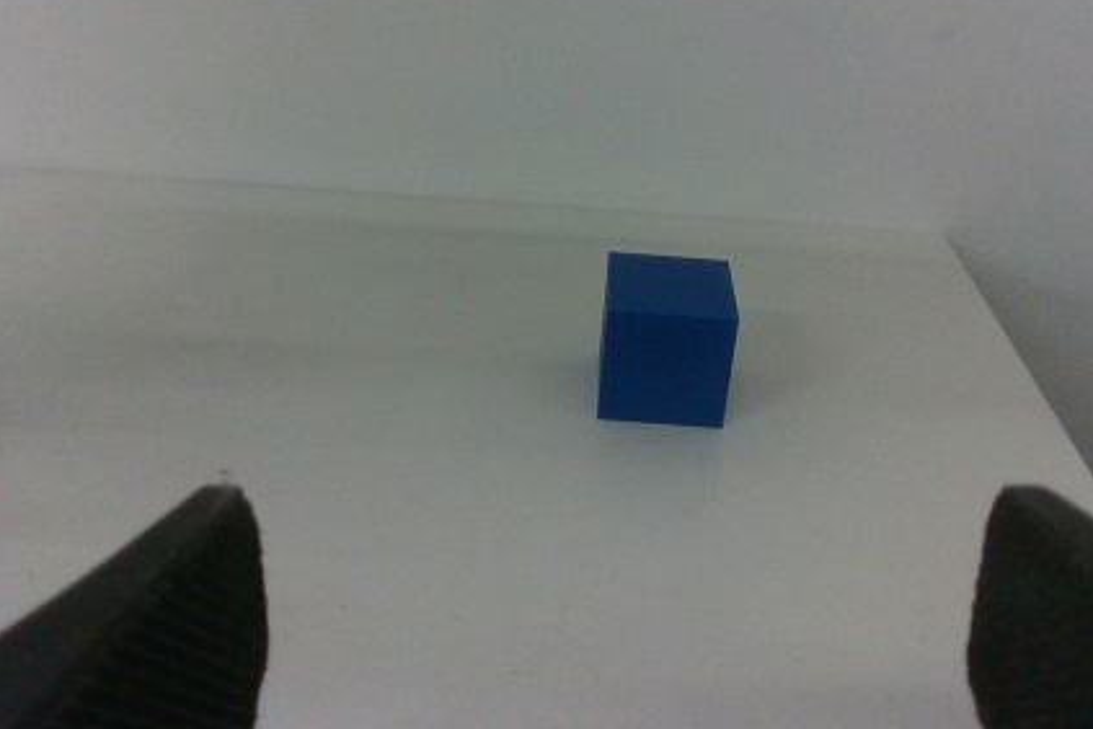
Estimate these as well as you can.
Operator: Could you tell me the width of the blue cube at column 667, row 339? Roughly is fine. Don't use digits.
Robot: five centimetres
